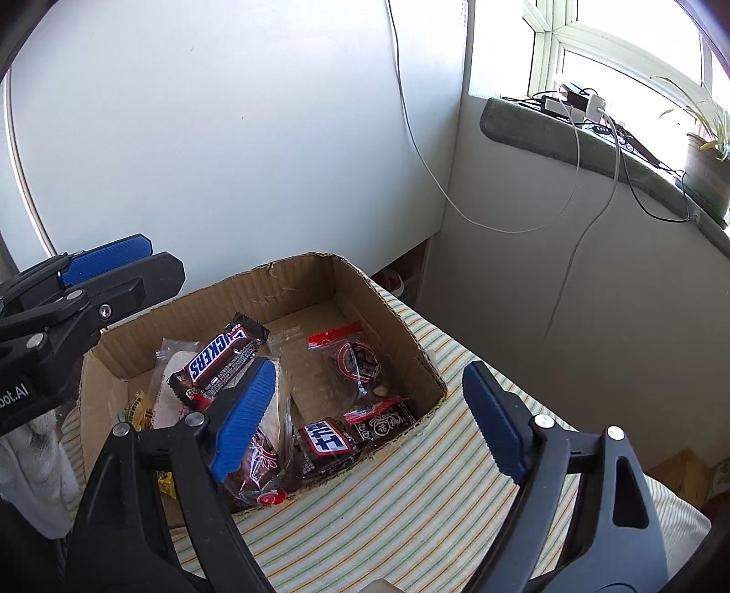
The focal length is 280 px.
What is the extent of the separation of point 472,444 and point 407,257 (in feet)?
1.754

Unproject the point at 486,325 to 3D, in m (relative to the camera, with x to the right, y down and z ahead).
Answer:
(0.286, 0.090, 0.625)

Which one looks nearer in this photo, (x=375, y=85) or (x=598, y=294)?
(x=375, y=85)

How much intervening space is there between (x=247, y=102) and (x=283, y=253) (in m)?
0.186

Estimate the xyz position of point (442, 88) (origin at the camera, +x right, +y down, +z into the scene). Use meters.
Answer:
(0.125, -0.329, 0.366)

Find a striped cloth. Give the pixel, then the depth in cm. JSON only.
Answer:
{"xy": [411, 511], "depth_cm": 14.6}

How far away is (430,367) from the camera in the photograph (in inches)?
6.44

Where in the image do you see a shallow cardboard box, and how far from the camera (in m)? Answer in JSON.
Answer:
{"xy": [292, 292], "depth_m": 0.255}

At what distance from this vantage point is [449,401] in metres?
0.208

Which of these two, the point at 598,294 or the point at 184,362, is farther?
the point at 598,294

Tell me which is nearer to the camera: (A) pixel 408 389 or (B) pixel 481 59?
(A) pixel 408 389

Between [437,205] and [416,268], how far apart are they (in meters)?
0.201

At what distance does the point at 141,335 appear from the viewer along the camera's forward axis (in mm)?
186

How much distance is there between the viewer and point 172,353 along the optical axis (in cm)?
17.4

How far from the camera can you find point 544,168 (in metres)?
0.372

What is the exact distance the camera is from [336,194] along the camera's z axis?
0.347m

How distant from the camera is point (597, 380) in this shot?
1.414 feet

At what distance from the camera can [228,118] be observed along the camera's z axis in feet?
0.638

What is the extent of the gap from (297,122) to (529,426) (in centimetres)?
30.4

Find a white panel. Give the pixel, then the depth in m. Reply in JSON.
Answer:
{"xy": [228, 128], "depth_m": 0.200}

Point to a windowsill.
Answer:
(593, 142)
